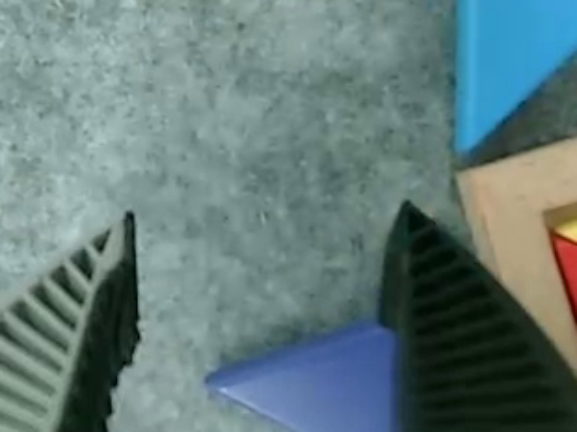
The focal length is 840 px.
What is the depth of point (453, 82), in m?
0.156
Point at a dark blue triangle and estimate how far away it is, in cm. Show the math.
Pixel: (311, 391)
Edge pixels: (294, 430), (345, 328)
Span in the image = √((345 - 294)² + (430 - 328)²) = 114 px
True span ≈ 2.0 cm
Depth = focal length · true span / span in the image = 840 · 2.0 / 114 = 14.7 cm
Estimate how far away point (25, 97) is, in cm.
16.2
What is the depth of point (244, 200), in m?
0.158
